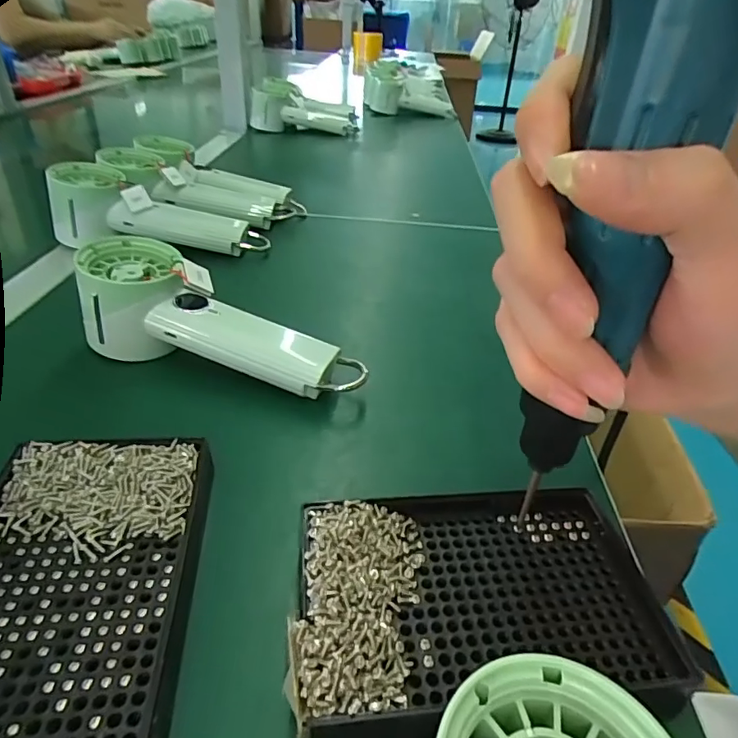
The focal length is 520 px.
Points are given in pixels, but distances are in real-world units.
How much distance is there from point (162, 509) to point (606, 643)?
0.624 feet

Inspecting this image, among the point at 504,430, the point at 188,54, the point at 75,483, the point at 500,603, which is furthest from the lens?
the point at 188,54

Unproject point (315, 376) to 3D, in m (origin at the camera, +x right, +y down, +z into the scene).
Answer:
(-0.032, 0.005, 0.316)

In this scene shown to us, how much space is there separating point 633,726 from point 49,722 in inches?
6.91

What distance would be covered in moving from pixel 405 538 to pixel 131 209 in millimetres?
393

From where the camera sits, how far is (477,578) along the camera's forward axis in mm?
221

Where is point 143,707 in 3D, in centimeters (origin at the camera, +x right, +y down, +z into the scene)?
(-7.4, 11.2, 17.3)

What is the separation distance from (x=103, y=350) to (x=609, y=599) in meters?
0.319

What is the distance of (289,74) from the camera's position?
214.0 cm

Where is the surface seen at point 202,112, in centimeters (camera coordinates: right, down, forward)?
(-64.6, -99.1, 202.4)

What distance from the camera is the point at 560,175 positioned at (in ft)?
0.433

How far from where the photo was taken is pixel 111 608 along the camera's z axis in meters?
0.199

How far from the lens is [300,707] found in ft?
0.552

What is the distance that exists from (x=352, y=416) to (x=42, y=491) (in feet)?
0.546

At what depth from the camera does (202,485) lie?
25.0 cm

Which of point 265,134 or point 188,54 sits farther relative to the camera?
point 188,54

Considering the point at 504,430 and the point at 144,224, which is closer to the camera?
the point at 504,430

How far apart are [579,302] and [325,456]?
181mm

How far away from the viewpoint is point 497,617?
0.680 feet

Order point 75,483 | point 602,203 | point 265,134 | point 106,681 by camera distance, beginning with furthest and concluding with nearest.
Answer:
point 265,134 > point 75,483 > point 106,681 > point 602,203

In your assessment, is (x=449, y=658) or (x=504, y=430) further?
(x=504, y=430)

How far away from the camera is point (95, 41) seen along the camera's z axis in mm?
1495

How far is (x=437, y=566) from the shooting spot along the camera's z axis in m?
0.224
